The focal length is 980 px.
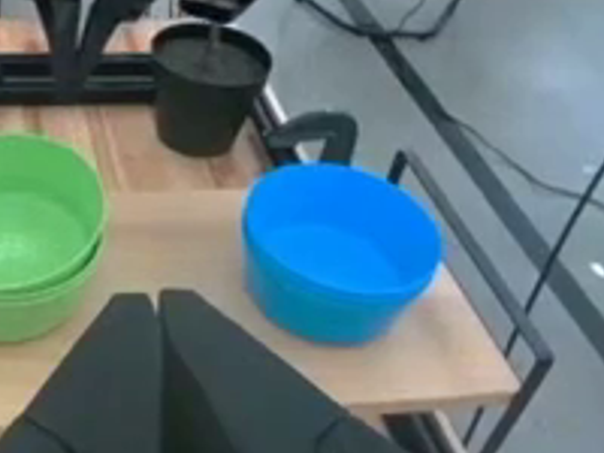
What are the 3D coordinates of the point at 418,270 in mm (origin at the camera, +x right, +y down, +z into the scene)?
(64, 25, 614)

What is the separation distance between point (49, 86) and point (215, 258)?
1.388ft

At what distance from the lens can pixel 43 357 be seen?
0.552 metres

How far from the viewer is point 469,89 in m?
2.872

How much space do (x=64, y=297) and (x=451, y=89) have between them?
94.59 inches

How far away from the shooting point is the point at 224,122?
0.955 m

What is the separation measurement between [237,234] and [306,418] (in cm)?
60.8

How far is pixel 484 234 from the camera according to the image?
238.7cm

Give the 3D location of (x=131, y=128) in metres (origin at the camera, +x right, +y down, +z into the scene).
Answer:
(-0.175, -0.100, 0.989)

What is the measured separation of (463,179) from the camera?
99.51 inches

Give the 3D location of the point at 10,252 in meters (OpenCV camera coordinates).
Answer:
(-0.182, 0.017, 0.595)

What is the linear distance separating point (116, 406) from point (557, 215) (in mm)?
2497

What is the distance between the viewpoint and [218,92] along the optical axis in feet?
3.045

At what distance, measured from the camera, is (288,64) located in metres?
2.777

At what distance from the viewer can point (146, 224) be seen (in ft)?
2.182

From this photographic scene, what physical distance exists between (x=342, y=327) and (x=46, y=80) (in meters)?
0.535

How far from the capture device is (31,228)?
1.987 feet
